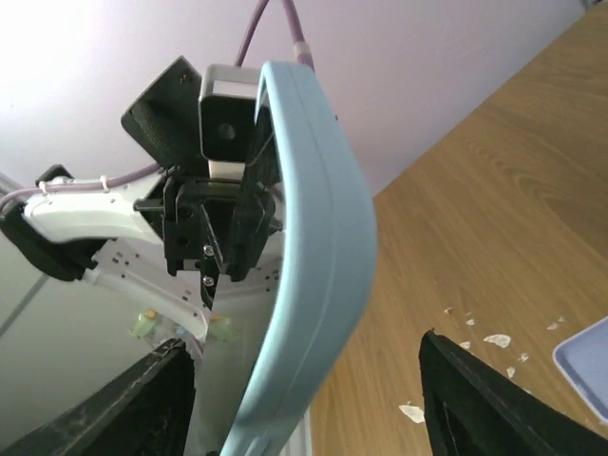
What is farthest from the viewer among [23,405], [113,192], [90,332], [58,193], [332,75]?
[23,405]

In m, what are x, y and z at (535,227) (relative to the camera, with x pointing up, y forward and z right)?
(0.002, 0.427, 0.266)

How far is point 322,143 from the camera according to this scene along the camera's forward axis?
6.4 cm

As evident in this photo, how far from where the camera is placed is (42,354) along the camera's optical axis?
3.375 feet

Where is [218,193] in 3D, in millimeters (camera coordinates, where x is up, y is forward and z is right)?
(19, 197, -46)

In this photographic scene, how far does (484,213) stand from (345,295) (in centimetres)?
50.7

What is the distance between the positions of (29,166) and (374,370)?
2.487 ft

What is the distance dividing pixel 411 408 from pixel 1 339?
3.634 feet

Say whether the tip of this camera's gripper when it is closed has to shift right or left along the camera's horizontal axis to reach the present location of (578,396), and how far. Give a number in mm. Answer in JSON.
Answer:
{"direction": "right", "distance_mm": 223}

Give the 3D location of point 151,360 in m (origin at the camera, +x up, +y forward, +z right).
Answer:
(-0.027, 0.077, -0.032)

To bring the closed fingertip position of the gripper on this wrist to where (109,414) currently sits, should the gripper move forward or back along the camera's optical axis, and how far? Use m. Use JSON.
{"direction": "back", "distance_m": 0.037}

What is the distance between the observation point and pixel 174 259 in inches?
8.66

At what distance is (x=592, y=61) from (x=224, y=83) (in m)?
0.600

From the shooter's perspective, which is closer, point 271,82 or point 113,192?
point 271,82

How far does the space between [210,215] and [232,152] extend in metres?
0.033

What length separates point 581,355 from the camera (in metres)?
0.312

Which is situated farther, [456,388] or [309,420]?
[309,420]

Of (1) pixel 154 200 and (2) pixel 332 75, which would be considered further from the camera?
(2) pixel 332 75

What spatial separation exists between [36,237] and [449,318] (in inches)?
19.49

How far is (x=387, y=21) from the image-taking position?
0.644m

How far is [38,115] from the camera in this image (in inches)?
27.12

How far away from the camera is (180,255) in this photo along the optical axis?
21.8cm

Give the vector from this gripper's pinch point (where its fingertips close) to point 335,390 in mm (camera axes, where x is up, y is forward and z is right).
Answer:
(-187, 410, 41)

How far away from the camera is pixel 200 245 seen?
21.1 cm

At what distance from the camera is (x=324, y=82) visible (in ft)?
2.273

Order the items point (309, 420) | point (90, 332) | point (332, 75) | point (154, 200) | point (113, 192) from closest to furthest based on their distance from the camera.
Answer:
point (154, 200), point (113, 192), point (309, 420), point (332, 75), point (90, 332)

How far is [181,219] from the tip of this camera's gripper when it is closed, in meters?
0.132
